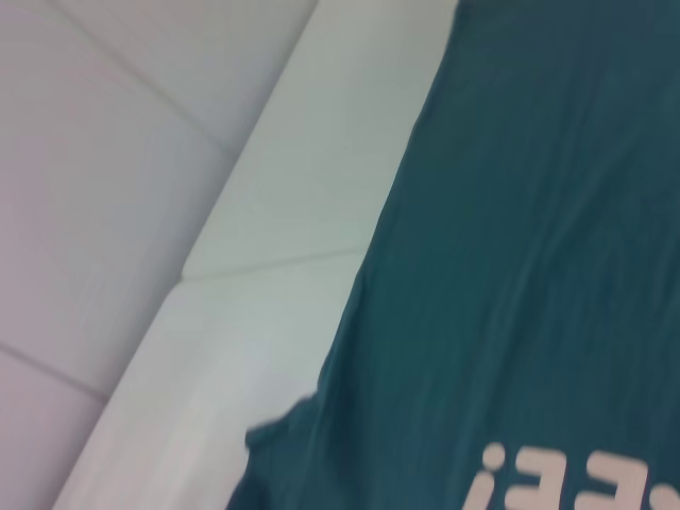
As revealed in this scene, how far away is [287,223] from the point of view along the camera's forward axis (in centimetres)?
70.9

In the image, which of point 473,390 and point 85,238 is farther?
point 85,238

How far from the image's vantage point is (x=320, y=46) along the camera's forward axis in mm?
943

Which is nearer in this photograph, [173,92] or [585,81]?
[585,81]

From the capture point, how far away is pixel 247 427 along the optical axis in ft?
1.809

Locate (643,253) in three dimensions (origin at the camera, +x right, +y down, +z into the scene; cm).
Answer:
(16.7, -0.2, 36.6)

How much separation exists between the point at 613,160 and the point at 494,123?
0.440ft

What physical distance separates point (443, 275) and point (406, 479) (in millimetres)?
150

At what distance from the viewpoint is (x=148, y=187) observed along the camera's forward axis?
2.890 feet

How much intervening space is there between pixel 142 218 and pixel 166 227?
1.39 inches

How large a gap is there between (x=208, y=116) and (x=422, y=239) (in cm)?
53.2

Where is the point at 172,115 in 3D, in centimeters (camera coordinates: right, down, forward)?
(-24.2, -19.9, 90.3)

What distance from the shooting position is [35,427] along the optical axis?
0.775m

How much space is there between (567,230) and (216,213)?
0.570 meters

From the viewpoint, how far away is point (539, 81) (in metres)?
0.522

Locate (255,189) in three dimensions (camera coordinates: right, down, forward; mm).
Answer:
(-117, -88, 829)

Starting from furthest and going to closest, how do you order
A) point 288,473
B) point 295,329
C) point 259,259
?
point 259,259 > point 295,329 > point 288,473

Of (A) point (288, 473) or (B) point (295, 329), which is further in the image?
(B) point (295, 329)

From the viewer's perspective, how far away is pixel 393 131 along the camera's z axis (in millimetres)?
651

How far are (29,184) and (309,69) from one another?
0.402 m

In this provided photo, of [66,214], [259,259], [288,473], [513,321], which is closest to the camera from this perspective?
[513,321]

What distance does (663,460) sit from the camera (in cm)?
29.9

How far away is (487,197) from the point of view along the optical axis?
0.490m
